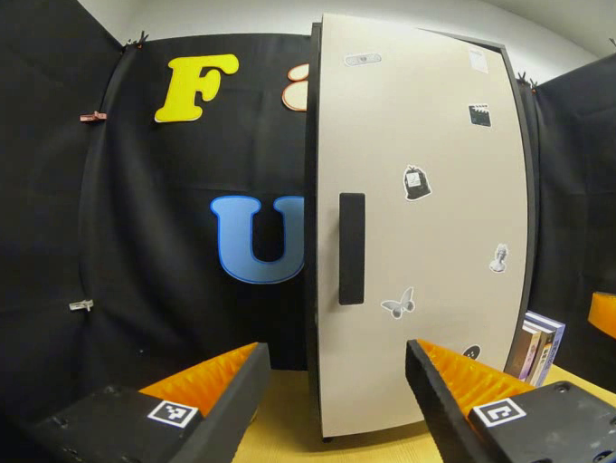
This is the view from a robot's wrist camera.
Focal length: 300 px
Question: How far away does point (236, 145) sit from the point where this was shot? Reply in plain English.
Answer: Its depth is about 856 mm.

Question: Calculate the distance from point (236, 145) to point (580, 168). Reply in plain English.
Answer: The distance is about 1319 mm.

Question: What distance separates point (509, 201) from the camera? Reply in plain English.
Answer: It's 353 mm away.

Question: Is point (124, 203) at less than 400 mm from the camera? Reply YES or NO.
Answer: NO

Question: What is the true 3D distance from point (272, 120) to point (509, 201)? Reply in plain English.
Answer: It's about 753 mm.

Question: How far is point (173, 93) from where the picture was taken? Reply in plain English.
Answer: 828 mm, roughly.

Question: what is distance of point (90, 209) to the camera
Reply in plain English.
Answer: It's about 774 mm away.

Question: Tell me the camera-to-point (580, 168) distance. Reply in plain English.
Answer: Point (580, 168) sits about 744 mm away.

